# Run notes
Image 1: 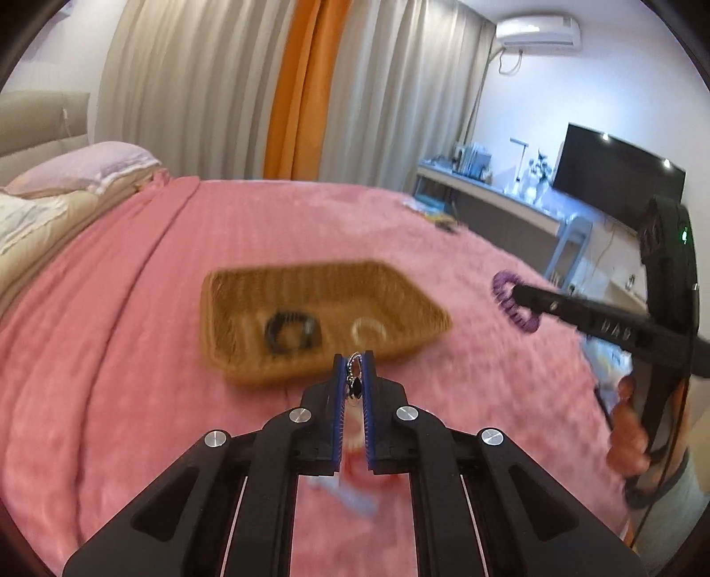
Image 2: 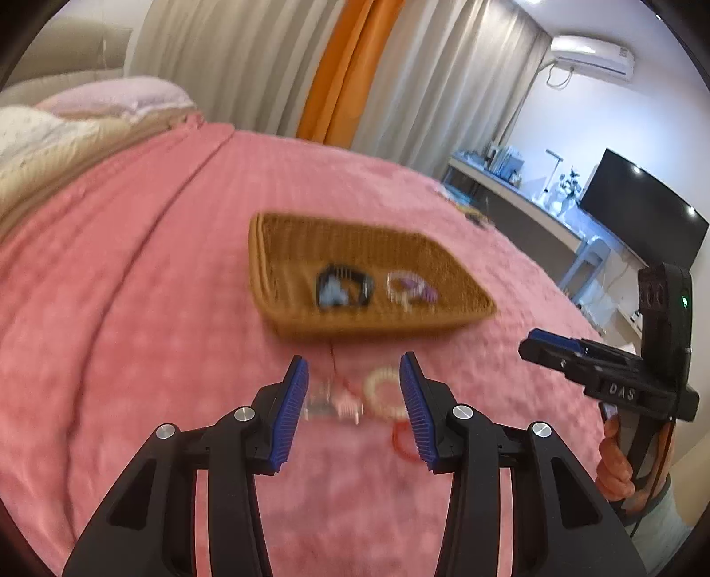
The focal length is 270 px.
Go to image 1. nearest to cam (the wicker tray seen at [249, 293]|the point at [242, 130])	The wicker tray seen at [249, 293]
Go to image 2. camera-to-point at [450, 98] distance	169.4 cm
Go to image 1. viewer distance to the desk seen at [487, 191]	150.6 cm
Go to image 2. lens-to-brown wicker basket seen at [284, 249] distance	34.0 cm
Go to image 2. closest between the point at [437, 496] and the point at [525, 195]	The point at [437, 496]
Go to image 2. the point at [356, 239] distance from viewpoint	37.8 cm
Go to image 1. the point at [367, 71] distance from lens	158.9 cm
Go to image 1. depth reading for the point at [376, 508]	17.3 cm
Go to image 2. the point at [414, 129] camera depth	184.2 cm
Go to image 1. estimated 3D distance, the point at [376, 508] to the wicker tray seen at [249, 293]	30.4 cm
